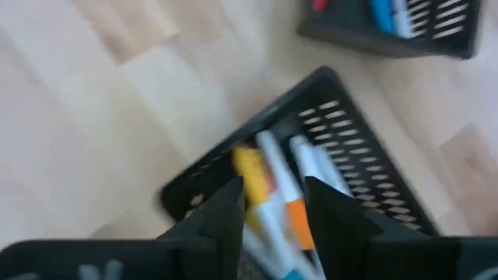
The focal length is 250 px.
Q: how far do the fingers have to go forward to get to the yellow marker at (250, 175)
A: about 3.3 cm
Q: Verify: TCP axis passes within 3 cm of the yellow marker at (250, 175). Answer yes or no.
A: yes
